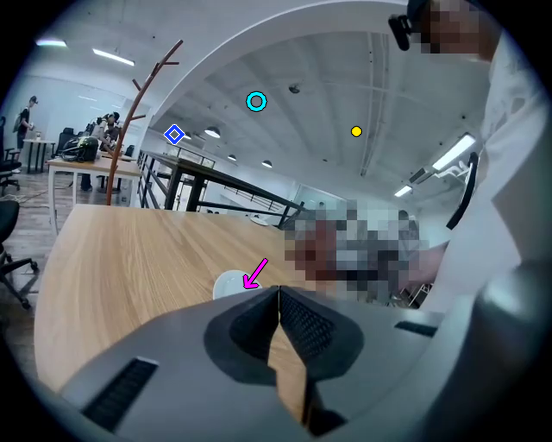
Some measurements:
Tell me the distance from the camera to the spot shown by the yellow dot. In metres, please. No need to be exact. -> 2.9 m.
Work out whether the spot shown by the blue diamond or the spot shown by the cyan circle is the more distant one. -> The spot shown by the blue diamond.
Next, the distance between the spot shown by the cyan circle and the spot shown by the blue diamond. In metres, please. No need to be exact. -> 4.4 m.
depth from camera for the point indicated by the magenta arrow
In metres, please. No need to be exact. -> 0.3 m.
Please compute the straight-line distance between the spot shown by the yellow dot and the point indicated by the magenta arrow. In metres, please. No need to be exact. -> 4.3 m.
